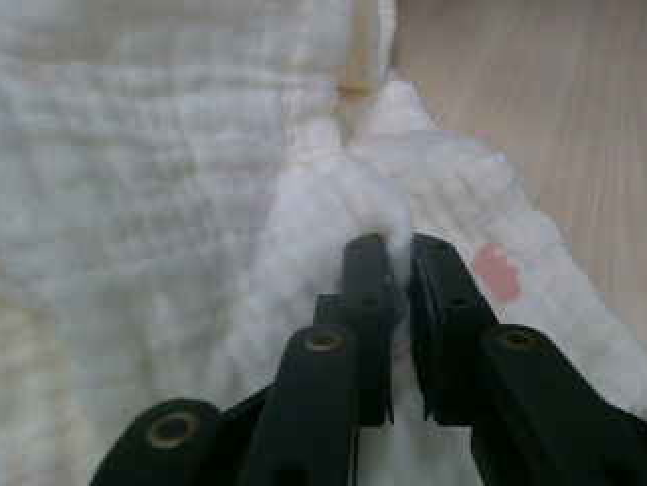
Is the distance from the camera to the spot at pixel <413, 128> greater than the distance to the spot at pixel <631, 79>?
Nope.
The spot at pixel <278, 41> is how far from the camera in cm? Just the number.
11.4
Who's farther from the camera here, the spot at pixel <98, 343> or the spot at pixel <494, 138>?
spot at pixel <494, 138>
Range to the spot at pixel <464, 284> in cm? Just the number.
8.0
